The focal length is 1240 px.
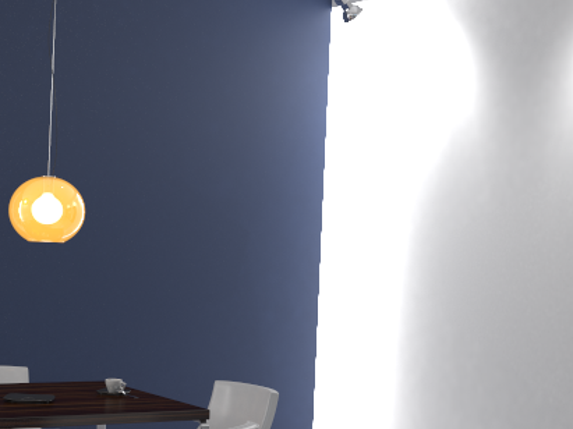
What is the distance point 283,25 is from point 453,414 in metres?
2.82

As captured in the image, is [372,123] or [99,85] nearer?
[99,85]

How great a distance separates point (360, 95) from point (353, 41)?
0.41 m

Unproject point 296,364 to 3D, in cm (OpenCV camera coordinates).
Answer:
(7, 103, 847)

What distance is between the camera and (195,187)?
8023 mm

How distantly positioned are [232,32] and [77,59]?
1.13 meters

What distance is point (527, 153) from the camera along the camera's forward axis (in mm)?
7391

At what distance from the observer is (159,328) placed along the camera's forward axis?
310 inches

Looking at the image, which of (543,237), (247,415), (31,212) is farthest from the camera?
(543,237)

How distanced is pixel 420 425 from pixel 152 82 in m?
2.82

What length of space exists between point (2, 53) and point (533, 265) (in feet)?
11.0

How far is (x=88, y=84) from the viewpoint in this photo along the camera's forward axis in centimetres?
760

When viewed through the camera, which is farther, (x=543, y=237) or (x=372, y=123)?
(x=372, y=123)

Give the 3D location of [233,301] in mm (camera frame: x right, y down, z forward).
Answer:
(-354, 580, 8191)

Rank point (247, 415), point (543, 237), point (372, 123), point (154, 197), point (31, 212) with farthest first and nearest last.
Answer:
point (372, 123), point (154, 197), point (543, 237), point (247, 415), point (31, 212)

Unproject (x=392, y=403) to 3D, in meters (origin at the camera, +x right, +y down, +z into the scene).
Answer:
(0.71, 1.28, 8.32)

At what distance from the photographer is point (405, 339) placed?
27.0 ft

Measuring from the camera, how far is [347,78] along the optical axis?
8.93 metres

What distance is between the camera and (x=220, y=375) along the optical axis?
8138mm

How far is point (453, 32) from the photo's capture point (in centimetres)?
800

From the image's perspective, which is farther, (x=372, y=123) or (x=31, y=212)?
(x=372, y=123)

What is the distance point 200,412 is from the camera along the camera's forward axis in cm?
565

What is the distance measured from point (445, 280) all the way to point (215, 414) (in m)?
2.02
